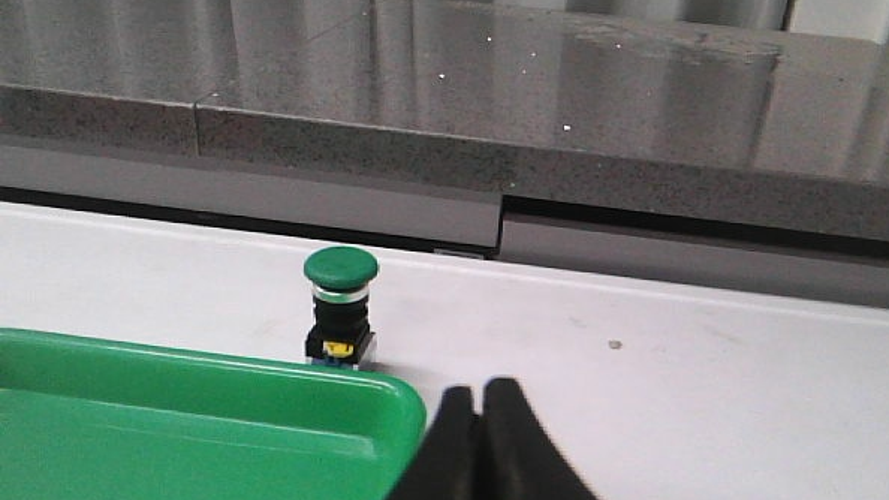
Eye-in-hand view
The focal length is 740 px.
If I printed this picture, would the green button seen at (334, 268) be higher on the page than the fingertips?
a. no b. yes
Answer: b.
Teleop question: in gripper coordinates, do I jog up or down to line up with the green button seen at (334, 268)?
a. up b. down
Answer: b.
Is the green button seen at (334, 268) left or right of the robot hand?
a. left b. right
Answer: a.
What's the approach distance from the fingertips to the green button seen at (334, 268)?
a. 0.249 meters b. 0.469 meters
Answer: a.
